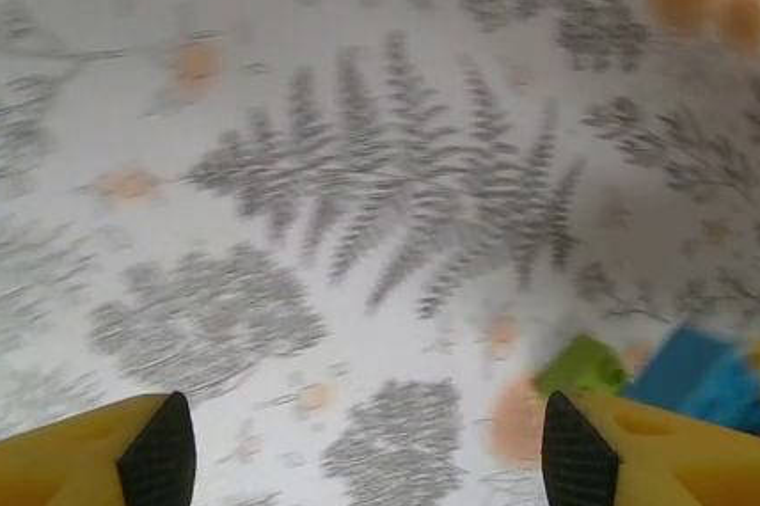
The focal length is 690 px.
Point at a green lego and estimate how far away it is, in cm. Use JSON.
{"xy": [588, 366], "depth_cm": 27.7}
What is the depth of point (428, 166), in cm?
25.6
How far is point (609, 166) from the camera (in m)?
0.290
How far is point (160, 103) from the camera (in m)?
0.217
